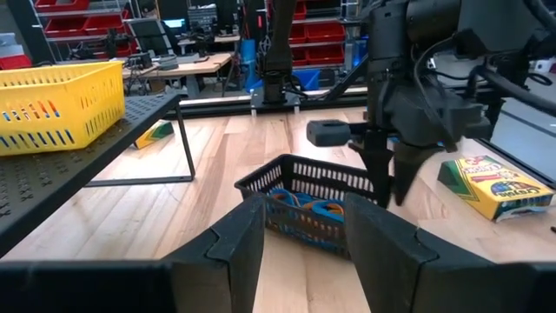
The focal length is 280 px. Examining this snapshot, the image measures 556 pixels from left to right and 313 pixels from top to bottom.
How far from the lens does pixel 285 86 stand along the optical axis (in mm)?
722

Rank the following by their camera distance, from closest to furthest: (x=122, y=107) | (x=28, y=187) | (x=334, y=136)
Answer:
(x=28, y=187) < (x=334, y=136) < (x=122, y=107)

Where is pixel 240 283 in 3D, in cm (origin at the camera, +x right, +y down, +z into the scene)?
(-1.0, 3.1, 7.0)

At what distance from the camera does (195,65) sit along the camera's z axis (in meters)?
1.952

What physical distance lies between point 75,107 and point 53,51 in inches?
198.56

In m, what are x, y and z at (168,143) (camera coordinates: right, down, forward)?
(-0.235, -0.032, 0.594)

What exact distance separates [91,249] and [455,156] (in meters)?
0.540

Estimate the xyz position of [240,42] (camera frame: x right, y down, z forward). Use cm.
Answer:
(-50.6, -147.8, 354.2)

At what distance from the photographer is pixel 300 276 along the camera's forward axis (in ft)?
0.895

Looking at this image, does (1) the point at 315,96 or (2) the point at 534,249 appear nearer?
(2) the point at 534,249

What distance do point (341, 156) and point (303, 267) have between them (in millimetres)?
249

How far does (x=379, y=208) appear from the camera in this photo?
0.297 ft

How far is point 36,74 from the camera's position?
11.32 inches

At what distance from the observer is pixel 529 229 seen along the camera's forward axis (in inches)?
12.02

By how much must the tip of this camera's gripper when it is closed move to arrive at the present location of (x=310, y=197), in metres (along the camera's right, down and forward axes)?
(0.028, 0.030, 0.249)

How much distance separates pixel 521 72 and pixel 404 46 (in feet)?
2.144

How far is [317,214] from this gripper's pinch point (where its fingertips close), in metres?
0.169

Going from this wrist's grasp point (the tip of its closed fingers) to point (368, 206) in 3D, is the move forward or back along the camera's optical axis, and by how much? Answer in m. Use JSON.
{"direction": "back", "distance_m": 0.018}

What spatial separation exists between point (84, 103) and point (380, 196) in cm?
29.3

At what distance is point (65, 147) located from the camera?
0.231 metres

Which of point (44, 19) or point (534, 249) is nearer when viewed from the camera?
point (534, 249)

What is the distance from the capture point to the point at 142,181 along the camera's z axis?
1.510 ft

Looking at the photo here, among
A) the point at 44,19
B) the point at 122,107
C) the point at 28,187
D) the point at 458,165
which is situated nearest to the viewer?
the point at 28,187

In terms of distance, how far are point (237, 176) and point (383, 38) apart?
28.9 cm

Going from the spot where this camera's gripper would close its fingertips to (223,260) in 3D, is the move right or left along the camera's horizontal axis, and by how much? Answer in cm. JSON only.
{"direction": "left", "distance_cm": 2.2}

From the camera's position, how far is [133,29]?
3258mm
